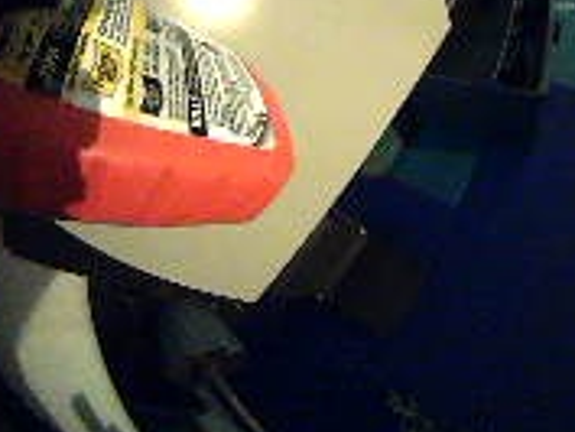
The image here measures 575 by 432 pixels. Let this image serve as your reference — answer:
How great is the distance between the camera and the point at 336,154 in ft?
1.43

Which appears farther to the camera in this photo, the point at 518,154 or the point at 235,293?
the point at 518,154

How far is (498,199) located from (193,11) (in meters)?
1.50

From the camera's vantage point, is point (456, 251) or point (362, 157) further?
point (456, 251)

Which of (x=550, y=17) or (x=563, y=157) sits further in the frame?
(x=563, y=157)

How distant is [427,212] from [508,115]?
28.10 inches

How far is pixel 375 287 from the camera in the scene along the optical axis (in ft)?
4.25

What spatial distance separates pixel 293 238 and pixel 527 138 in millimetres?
1221

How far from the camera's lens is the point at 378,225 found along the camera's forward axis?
1527mm

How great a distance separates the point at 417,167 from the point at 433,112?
389 millimetres

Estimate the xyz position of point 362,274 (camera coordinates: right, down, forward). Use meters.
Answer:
(0.379, 0.332, 1.361)

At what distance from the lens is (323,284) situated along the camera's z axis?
4.315 feet

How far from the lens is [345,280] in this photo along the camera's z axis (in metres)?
1.41

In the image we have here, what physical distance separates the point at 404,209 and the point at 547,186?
2.729 ft

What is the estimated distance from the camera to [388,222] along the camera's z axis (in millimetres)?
1487

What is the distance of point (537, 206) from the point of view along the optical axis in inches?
35.86

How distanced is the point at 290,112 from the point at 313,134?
0.06 meters

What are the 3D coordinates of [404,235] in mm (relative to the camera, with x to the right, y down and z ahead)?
(658, 153, 1402)

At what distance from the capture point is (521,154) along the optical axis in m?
0.97

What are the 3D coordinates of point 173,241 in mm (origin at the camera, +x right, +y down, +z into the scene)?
(-157, 46, 355)

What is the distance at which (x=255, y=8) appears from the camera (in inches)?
8.88
